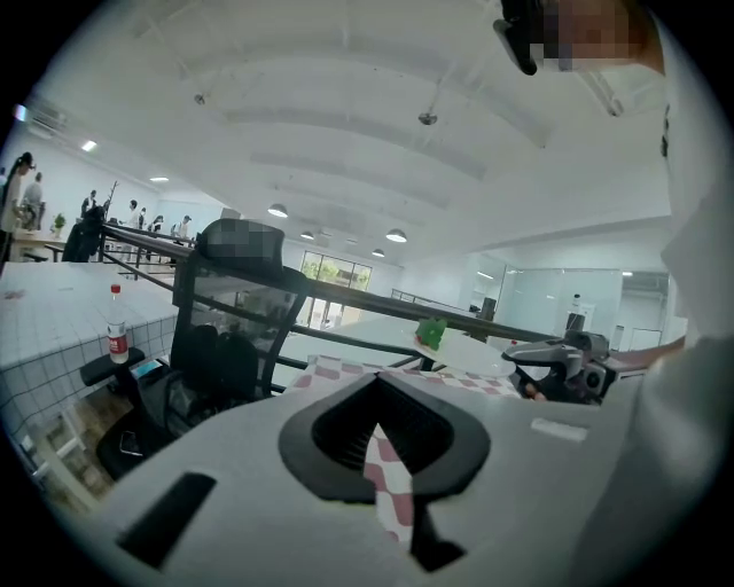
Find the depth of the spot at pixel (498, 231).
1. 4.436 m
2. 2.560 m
2.
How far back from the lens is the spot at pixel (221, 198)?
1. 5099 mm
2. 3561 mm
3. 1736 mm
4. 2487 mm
2.
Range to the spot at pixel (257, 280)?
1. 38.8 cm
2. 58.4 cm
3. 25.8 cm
2.
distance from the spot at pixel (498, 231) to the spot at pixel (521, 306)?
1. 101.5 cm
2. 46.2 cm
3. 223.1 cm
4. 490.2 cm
3.
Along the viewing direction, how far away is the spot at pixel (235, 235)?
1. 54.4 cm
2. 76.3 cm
1.
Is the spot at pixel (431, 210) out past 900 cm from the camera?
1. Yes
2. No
2.
